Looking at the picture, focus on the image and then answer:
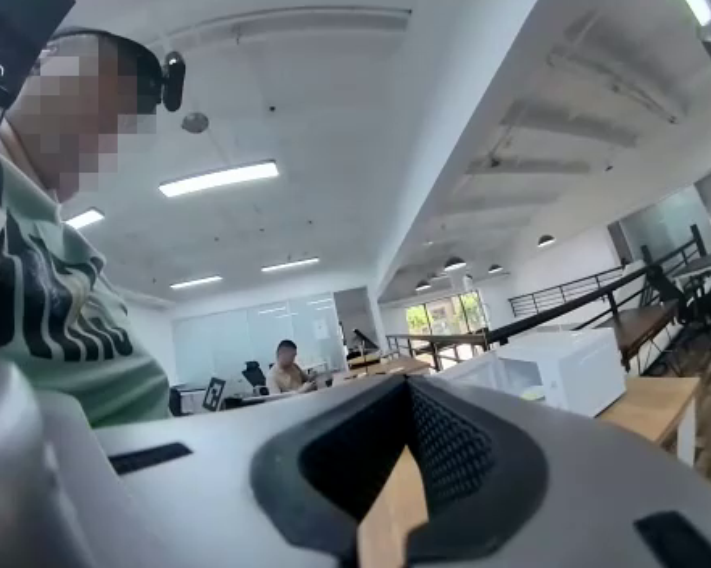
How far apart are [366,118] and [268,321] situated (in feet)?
16.434

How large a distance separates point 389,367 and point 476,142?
2.406 m

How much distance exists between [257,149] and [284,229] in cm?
254.1

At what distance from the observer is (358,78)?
2055 mm

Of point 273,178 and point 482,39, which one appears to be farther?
point 273,178

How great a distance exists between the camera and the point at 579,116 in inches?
89.71

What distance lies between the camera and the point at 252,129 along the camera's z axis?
258.7 centimetres

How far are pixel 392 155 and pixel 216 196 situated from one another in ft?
9.685

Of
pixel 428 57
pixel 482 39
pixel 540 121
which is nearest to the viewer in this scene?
pixel 482 39

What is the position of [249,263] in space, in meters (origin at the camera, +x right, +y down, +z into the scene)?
(-2.703, -0.475, 6.152)

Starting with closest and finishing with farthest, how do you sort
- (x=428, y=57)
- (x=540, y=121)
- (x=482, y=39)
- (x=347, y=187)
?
1. (x=482, y=39)
2. (x=428, y=57)
3. (x=540, y=121)
4. (x=347, y=187)

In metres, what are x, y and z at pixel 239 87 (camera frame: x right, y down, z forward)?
(-1.272, -1.901, 1.990)

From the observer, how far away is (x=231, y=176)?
2.152 metres

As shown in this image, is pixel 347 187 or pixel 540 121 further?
pixel 347 187

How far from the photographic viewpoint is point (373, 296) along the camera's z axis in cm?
620.5

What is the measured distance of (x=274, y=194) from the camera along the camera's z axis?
13.245ft

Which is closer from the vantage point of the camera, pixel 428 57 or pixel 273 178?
pixel 428 57

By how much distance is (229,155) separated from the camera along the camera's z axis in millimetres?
2929

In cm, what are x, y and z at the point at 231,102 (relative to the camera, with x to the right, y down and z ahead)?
(-140.8, -184.5, 214.0)

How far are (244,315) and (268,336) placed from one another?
81.0 centimetres

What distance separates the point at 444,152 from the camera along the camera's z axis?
4.519 feet

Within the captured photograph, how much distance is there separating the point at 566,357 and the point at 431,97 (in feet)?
5.768

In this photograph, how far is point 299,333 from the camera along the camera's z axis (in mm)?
6000
